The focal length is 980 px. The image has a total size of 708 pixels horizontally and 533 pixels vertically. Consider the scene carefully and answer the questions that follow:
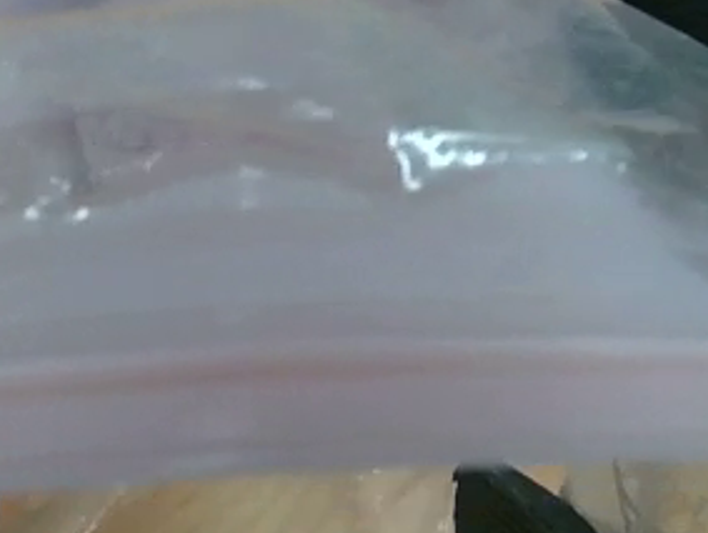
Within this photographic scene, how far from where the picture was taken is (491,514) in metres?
0.13

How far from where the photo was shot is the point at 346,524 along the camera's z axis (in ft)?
0.72

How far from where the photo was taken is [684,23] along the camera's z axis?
0.17 m

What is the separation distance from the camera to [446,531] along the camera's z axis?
0.747 ft
